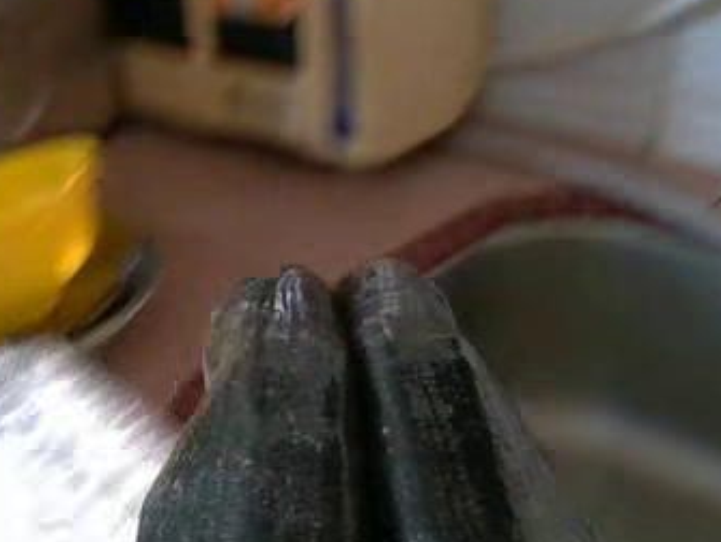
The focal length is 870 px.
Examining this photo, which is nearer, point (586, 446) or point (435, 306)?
point (435, 306)

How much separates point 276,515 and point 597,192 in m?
0.49

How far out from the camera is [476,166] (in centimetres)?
55.6

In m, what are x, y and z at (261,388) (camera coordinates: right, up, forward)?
(-0.008, -0.009, 0.068)

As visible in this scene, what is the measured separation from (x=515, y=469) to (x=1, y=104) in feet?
1.79

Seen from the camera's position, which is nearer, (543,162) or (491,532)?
(491,532)

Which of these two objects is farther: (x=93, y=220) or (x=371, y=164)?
(x=371, y=164)

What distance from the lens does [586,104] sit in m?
0.58

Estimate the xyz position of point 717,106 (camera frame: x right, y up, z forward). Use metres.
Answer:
(0.212, 0.099, 0.538)

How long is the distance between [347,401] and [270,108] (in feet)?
1.55

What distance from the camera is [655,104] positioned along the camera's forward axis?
0.56 metres

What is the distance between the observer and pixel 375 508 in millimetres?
63

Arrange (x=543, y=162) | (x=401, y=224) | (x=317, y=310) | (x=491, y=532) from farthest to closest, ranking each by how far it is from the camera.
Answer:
(x=543, y=162) → (x=401, y=224) → (x=317, y=310) → (x=491, y=532)

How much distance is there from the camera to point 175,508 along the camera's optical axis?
60mm

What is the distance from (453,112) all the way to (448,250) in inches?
4.80

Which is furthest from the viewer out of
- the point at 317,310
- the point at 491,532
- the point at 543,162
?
the point at 543,162

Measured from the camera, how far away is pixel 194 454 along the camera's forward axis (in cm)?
6.4

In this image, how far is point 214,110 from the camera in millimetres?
555

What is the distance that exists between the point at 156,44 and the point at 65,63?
61 millimetres

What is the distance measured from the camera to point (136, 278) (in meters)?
0.40

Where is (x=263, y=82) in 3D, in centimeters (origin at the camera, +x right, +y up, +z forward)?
(-5.9, 11.4, 52.1)

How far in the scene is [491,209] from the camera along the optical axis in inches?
20.14
